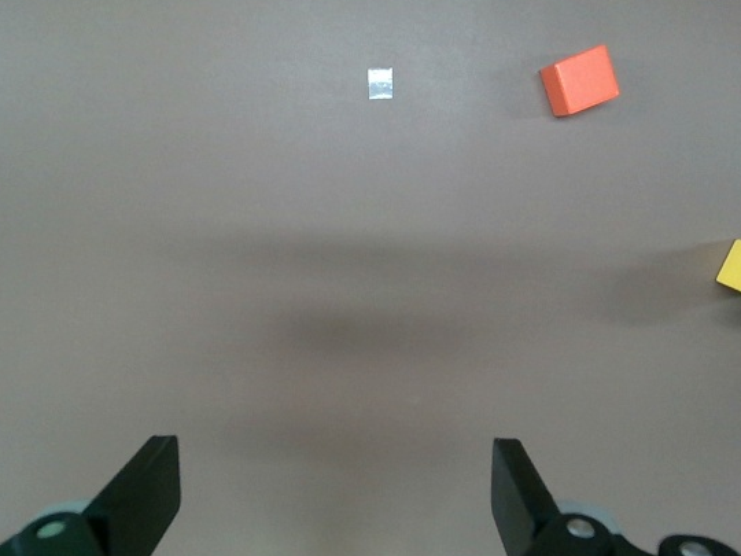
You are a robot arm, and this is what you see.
Right or left: which way to slide the gripper toward the orange cube at (581, 81)?
right
Gripper-frame vertical error to the orange cube at (581, 81) (millimetres)? Count up as positive.
188
Is the gripper going to be short of the orange cube at (581, 81) even after moving 400 millimetres in the direction it points? Yes or no?
No
